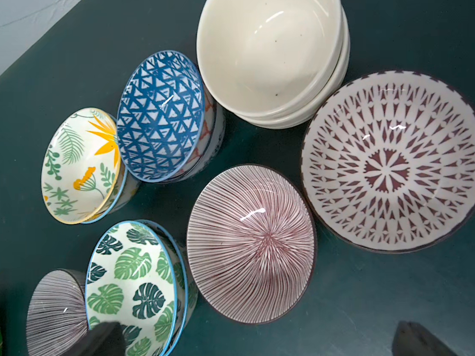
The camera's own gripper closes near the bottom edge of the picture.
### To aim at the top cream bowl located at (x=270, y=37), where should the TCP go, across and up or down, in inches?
Right: 0.7 inches, up: 3.1 inches.

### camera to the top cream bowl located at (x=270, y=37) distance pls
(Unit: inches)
9.9 inches.

